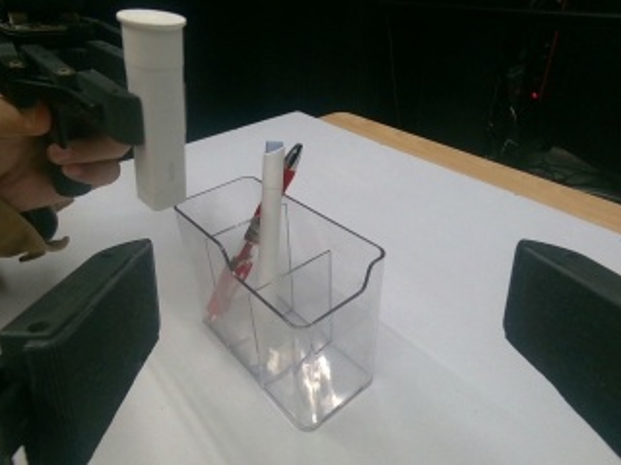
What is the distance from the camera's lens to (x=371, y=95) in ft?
5.388

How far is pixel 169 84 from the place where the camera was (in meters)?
0.178

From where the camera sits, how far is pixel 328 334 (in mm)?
210

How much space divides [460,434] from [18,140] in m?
0.324

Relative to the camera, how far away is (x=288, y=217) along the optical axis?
0.279 m

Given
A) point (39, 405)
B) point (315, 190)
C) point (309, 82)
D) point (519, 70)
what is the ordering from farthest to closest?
point (519, 70) > point (309, 82) > point (315, 190) > point (39, 405)

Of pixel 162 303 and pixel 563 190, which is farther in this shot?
pixel 563 190

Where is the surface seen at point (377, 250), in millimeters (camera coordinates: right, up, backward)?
(34, -10, -221)

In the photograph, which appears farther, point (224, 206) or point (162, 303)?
point (162, 303)

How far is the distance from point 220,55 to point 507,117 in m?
1.317

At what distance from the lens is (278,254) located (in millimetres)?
264

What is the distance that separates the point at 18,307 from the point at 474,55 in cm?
163.6

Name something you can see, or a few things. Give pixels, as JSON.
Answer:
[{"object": "clear divided organizer", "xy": [303, 291]}]

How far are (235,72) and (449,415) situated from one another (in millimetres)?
1201

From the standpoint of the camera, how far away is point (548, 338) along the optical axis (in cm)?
8.2

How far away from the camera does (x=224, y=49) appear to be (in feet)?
3.941

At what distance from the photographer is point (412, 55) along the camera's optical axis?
5.376 ft

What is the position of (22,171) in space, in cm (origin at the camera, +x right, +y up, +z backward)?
(-19.8, 4.2, -27.8)
